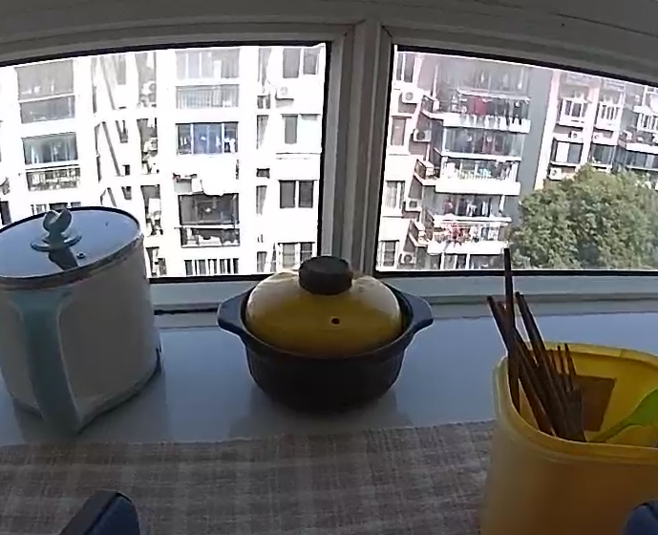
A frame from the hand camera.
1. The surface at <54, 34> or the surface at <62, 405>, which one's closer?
surface at <62, 405>
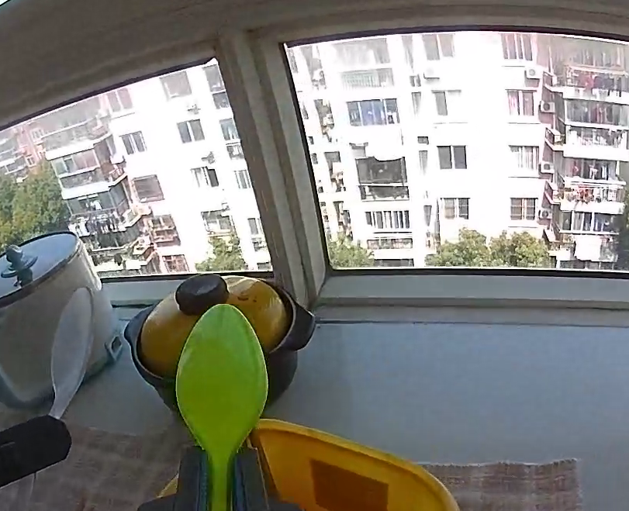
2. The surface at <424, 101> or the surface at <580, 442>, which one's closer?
surface at <580, 442>
